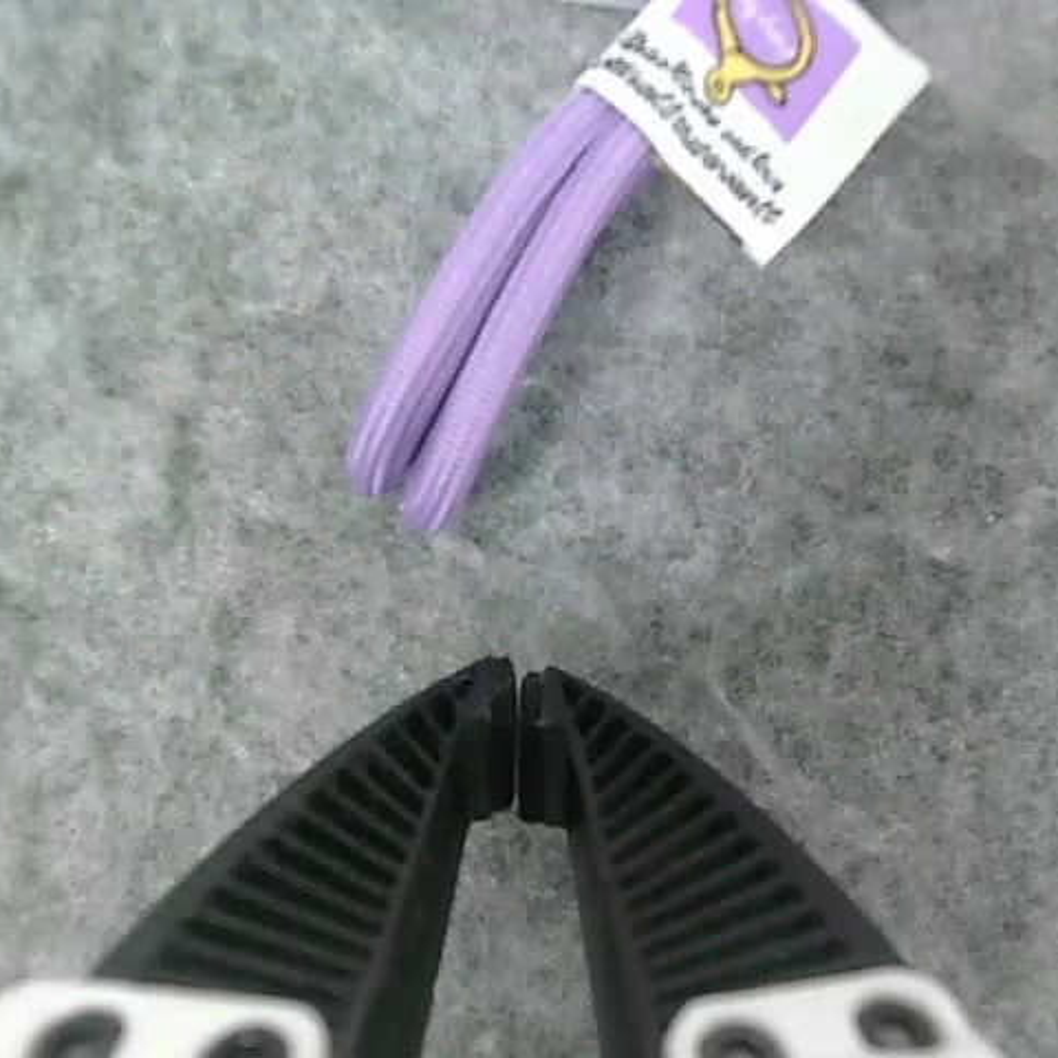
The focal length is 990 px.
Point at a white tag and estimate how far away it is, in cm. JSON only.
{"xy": [759, 98], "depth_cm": 14.9}
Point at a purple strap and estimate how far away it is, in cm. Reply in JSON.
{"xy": [455, 369], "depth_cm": 13.9}
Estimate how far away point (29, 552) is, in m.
0.136
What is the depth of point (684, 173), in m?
0.147
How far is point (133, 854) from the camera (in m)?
0.133
